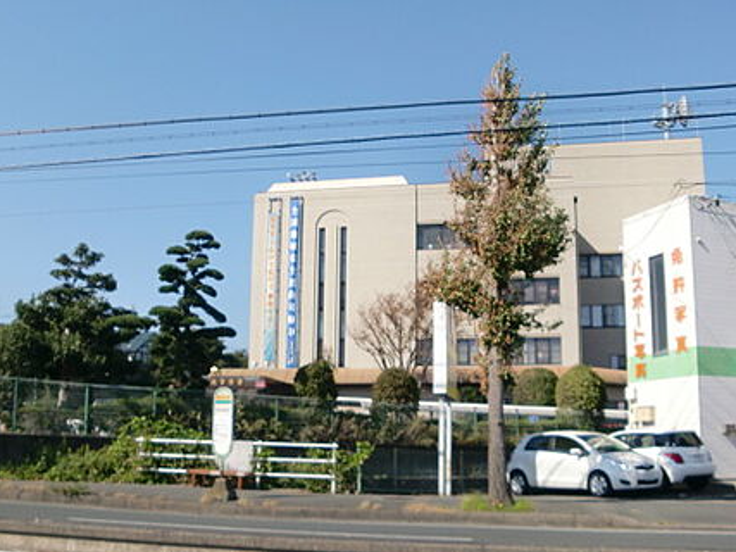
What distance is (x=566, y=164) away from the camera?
170ft

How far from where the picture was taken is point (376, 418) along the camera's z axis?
19664mm

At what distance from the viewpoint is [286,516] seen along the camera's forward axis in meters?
13.6

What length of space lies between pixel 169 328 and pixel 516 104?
20046 millimetres

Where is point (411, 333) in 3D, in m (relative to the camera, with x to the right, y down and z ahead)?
(2.41, 3.28, 42.98)

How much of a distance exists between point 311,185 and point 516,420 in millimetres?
34329

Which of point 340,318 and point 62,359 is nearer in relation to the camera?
point 62,359

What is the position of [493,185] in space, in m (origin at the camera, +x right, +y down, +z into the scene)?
(2.64, -1.90, 16.40)

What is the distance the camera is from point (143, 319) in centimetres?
3118

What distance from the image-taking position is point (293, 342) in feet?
164

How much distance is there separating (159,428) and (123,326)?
45.9 ft

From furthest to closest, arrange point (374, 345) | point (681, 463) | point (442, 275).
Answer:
point (374, 345), point (681, 463), point (442, 275)

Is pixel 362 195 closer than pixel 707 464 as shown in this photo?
No

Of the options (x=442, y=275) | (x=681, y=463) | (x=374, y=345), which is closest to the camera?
(x=442, y=275)

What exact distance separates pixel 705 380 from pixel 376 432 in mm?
10471

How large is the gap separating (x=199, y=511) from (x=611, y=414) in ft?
86.4

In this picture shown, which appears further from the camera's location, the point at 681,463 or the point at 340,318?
the point at 340,318

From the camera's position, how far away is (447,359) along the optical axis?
693 inches

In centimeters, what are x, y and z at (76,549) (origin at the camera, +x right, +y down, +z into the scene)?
(-272, 255, 681)

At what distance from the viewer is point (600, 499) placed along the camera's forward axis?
17472mm

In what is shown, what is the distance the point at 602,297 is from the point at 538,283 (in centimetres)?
489

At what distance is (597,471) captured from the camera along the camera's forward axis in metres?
17.8

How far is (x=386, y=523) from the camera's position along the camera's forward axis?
13.0 meters
